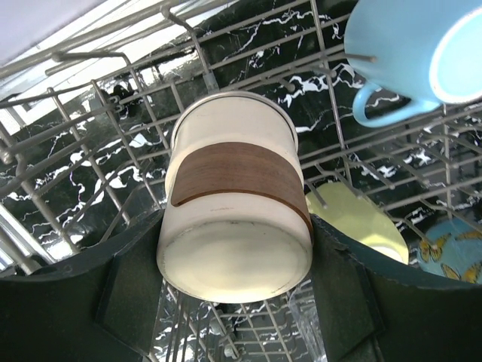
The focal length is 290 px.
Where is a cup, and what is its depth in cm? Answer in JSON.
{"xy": [234, 204], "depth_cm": 10.4}
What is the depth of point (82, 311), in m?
0.067
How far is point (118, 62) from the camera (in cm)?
30.4
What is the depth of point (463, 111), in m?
0.337
